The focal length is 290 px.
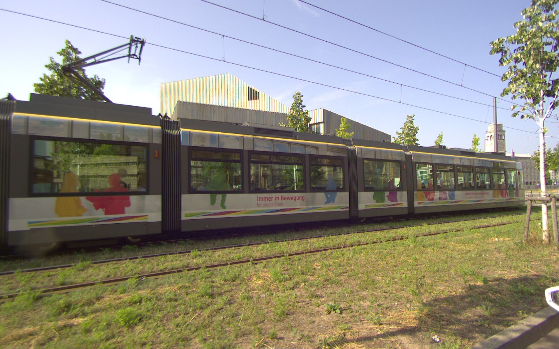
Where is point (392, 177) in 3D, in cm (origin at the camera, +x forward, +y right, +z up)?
(1215, 469, -3)

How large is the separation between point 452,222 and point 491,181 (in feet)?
25.7

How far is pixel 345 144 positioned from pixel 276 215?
3.93 meters

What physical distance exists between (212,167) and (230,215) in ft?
4.72

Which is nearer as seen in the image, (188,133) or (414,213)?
(188,133)

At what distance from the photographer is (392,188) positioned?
1211 cm

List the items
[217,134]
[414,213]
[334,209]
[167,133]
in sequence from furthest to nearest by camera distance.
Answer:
[414,213]
[334,209]
[217,134]
[167,133]

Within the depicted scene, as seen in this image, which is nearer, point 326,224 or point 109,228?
point 109,228

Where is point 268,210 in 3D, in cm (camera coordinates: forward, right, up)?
(900, -41, -103)

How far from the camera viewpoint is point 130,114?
7.37 meters

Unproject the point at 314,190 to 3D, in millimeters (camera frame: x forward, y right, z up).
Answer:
(9993, 1145, -462)

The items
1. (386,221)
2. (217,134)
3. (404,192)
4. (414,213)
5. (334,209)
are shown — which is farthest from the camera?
(414,213)

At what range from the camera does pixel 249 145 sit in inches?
348

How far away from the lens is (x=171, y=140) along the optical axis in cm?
765

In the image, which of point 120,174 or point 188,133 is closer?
point 120,174

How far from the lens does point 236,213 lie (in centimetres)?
847

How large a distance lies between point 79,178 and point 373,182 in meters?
9.75

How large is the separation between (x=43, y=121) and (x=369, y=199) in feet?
33.8

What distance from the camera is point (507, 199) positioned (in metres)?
17.5

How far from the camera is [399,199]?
1232cm

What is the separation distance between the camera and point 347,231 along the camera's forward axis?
9.09 meters

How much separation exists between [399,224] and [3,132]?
37.4 ft

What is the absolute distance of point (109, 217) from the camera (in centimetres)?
680
